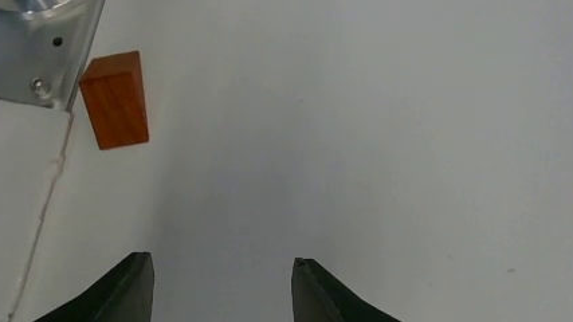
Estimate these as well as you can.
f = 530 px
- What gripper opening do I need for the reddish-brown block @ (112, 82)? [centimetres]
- My estimate is 3.1 centimetres.
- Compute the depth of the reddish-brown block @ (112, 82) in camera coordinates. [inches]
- Somewhere near 11.1 inches.
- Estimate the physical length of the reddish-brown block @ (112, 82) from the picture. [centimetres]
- About 5.1 centimetres, I think.
